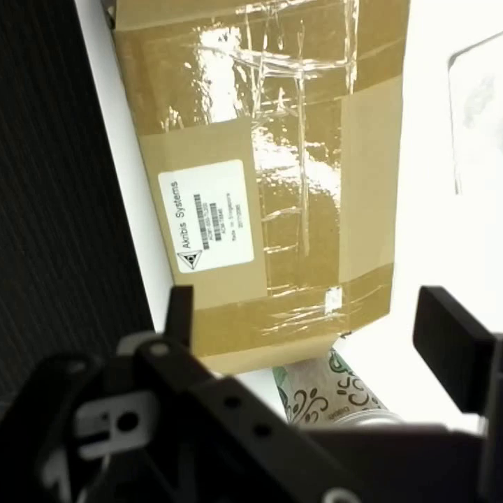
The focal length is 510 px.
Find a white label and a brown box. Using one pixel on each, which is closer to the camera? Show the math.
White label: pixel (203, 189), depth: about 31.7 cm
Brown box: pixel (263, 81), depth: about 27.8 cm
Depths: 27.8 < 31.7
Closer to the camera: brown box
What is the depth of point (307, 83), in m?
0.28
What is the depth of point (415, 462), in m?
0.09
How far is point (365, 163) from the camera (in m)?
0.32
